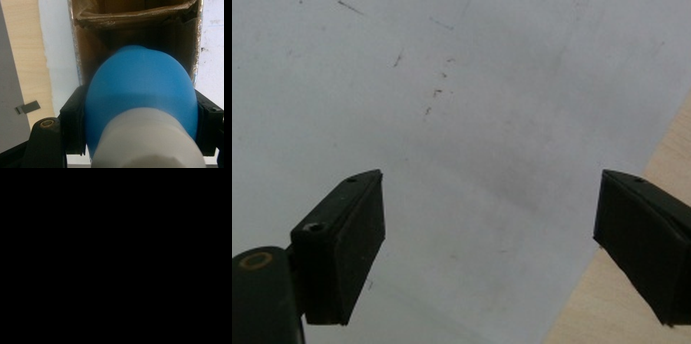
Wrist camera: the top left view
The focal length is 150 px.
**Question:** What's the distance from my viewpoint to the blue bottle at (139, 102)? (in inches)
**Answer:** 2.7 inches

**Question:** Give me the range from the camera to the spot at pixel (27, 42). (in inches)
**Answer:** 12.8 inches

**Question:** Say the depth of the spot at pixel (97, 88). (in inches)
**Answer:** 3.2 inches

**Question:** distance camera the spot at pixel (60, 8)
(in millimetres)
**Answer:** 289 millimetres

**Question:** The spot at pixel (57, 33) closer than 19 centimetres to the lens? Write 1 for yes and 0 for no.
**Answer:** 0

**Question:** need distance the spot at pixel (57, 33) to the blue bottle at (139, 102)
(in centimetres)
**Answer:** 28.1 centimetres

